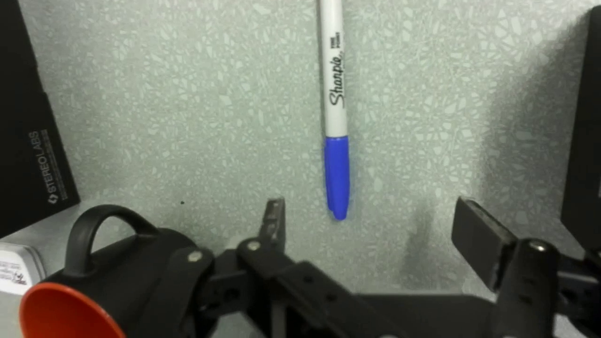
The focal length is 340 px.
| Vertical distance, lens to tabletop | 7.6 inches. |
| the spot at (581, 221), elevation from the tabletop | 1.0 inches. |
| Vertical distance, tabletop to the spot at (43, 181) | 0.9 inches. |
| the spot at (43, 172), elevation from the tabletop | 0.8 inches. |
